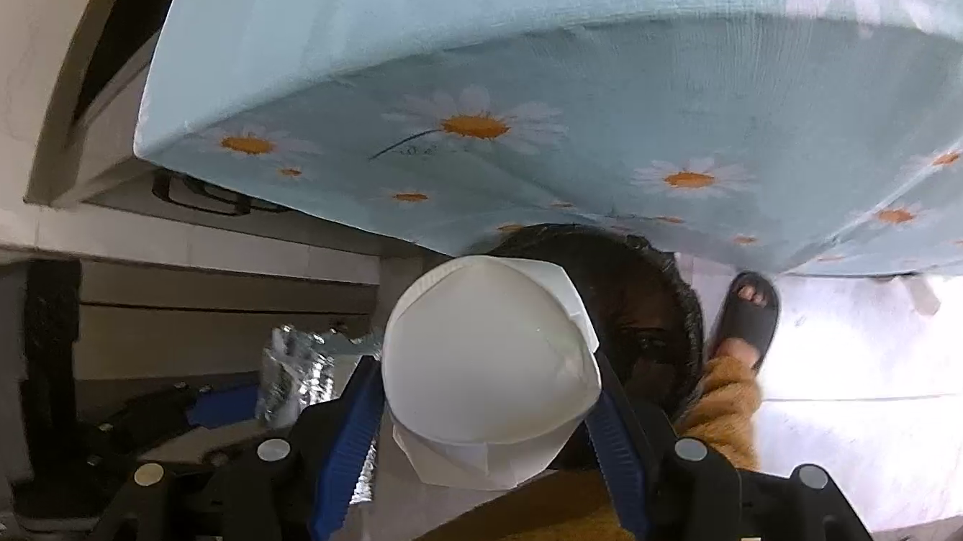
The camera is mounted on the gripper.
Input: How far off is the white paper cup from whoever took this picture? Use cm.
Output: 10.6
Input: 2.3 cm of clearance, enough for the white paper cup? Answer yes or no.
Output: no
